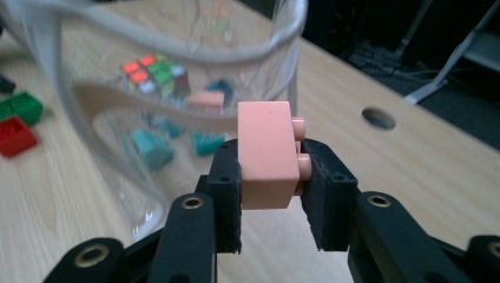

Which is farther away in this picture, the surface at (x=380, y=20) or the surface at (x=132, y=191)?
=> the surface at (x=380, y=20)
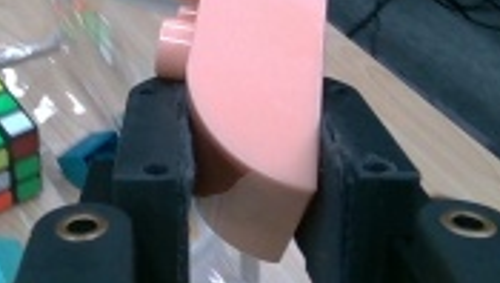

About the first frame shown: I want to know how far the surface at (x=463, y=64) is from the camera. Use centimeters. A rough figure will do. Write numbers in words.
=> one hundred sixty-seven centimetres
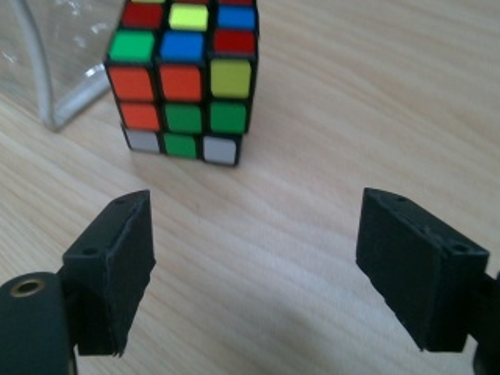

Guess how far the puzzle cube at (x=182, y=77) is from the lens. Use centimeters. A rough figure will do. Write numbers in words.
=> twelve centimetres
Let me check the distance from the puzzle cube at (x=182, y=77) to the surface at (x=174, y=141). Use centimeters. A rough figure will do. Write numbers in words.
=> four centimetres
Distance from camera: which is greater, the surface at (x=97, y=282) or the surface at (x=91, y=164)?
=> the surface at (x=91, y=164)
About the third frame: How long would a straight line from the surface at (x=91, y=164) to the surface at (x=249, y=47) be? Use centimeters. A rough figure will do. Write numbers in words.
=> nine centimetres
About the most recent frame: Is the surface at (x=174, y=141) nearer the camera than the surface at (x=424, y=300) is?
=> no
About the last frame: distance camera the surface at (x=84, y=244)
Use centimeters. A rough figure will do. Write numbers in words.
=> seven centimetres
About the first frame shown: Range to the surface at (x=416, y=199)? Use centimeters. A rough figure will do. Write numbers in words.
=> twenty-eight centimetres
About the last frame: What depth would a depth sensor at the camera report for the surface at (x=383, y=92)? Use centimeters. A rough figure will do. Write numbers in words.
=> twenty centimetres
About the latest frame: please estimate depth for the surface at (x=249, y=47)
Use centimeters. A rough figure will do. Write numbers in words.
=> twelve centimetres
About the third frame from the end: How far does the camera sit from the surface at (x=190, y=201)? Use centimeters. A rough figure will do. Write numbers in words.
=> seven centimetres
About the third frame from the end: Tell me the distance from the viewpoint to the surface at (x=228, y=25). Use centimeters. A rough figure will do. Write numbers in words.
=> fifty-three centimetres
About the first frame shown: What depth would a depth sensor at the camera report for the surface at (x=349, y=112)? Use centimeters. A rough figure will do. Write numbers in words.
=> thirty-seven centimetres
